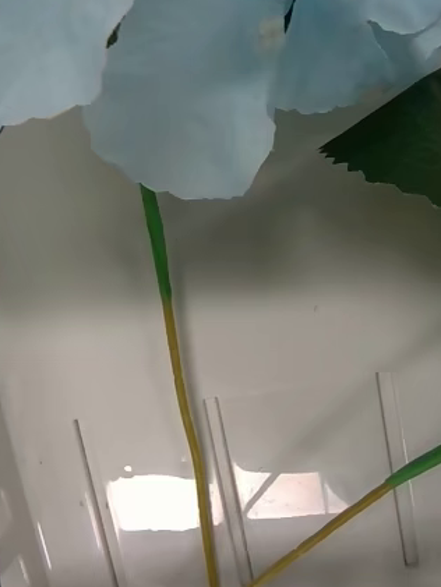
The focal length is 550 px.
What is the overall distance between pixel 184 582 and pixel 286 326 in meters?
0.108

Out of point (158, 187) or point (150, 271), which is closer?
point (158, 187)

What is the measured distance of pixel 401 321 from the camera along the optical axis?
18.6cm

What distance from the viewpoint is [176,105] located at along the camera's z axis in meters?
0.099

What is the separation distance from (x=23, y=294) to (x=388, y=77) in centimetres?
14.1

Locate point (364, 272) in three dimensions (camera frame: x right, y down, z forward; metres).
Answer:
(0.049, -0.007, 0.184)

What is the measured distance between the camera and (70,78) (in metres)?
0.085

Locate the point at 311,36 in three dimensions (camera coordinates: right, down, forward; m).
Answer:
(0.018, -0.051, 0.107)

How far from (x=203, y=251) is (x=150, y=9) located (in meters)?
0.107

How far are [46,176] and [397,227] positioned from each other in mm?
120

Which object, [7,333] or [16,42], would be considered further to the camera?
[7,333]

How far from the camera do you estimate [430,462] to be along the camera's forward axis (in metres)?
0.194

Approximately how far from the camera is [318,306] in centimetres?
18.8

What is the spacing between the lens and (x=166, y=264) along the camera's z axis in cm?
18.8

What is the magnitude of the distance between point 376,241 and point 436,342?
0.041 m

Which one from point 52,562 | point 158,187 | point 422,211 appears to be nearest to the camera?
point 158,187

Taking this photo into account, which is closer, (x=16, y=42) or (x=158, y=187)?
(x=16, y=42)

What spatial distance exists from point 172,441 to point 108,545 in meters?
0.051

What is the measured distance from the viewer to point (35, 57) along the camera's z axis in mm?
83

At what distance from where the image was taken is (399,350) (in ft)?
0.616

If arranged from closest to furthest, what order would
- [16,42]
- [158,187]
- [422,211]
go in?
[16,42], [158,187], [422,211]

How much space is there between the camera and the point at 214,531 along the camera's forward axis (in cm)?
20.6

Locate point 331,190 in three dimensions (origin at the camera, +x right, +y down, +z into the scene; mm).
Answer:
(37, -34, 180)
